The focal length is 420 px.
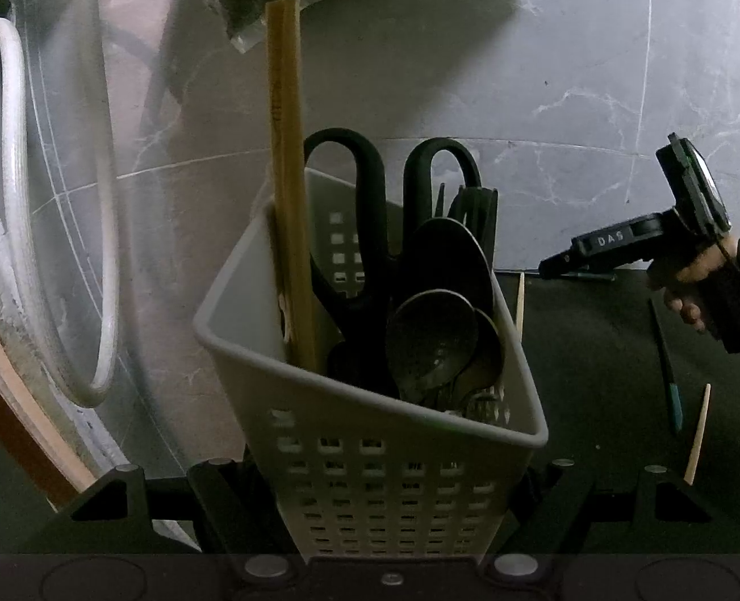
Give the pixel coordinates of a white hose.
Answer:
(18, 205)

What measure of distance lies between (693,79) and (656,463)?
39.2cm

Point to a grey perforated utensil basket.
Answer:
(399, 511)

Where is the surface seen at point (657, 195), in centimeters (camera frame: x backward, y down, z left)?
(-38.8, -12.5, -31.7)

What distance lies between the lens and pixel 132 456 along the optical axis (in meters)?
0.484

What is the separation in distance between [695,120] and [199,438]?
2.527 feet

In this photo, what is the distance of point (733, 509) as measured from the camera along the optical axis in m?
0.179

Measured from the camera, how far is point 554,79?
0.327m

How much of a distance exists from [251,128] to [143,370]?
0.339m

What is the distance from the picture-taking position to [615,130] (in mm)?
351

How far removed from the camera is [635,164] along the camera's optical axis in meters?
0.370

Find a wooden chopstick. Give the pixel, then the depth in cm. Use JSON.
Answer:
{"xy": [519, 302], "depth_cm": 37.9}

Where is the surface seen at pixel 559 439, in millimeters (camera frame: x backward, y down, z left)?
(-251, 91, -125)

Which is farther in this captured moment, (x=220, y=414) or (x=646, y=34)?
(x=220, y=414)

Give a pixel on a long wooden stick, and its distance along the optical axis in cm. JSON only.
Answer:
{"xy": [288, 176], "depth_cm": 11.5}

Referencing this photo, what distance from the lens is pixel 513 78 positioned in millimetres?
329

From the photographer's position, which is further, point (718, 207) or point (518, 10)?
point (518, 10)

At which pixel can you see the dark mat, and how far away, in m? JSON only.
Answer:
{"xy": [585, 376], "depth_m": 0.299}

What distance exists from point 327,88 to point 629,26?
0.973 feet

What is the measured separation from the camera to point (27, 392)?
12.66 inches

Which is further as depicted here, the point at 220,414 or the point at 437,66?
the point at 220,414

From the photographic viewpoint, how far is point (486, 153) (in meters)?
0.368
